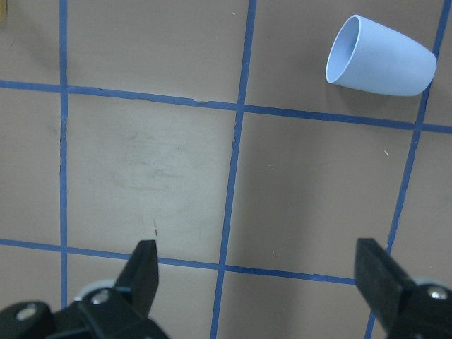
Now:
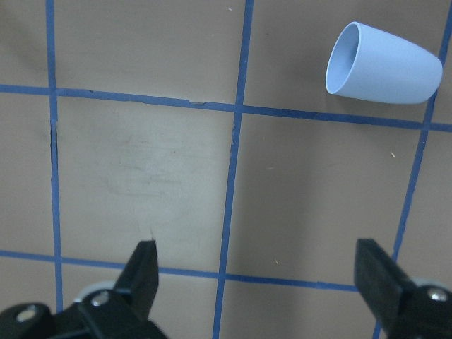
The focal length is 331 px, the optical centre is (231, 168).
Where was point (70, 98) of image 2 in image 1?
[80, 95]
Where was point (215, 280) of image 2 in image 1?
[215, 271]
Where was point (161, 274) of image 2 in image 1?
[163, 266]
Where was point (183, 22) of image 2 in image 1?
[189, 25]
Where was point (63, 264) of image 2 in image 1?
[68, 254]
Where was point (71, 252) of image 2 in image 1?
[77, 242]
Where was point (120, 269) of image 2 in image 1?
[123, 261]
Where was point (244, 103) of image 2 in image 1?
[246, 102]
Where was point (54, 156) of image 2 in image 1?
[64, 150]
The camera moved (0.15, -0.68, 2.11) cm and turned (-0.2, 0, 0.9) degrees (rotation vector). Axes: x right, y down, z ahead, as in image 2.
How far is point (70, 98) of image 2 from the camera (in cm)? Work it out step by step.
In image 1: (80, 95)
Lens distortion: small
Without the rotation = (80, 95) rotated by (0.2, 0, -0.9) degrees = (79, 96)
Shift in x = 79 - 70 = 9 px, too small to triangulate
Estimated depth ≈ 42.2 cm
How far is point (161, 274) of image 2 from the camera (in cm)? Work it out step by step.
In image 1: (163, 266)
Lens distortion: small
Without the rotation = (163, 266) rotated by (0.2, 0, -0.9) degrees = (165, 266)
Shift in y = 266 - 274 = -8 px, too small to triangulate
Estimated depth ≈ 48.0 cm
